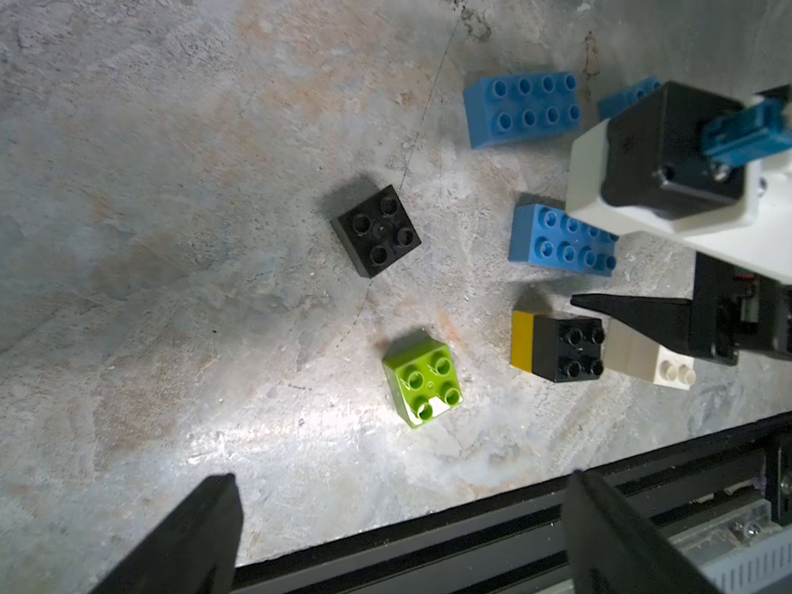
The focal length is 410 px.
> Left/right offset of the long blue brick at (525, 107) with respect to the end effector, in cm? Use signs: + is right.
7.0
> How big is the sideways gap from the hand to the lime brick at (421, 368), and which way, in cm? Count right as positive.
1.1
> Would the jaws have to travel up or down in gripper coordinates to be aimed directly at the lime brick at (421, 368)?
down
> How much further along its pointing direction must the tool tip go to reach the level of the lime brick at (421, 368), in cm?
9.9
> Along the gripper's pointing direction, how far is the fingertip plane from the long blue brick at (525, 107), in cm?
17.6
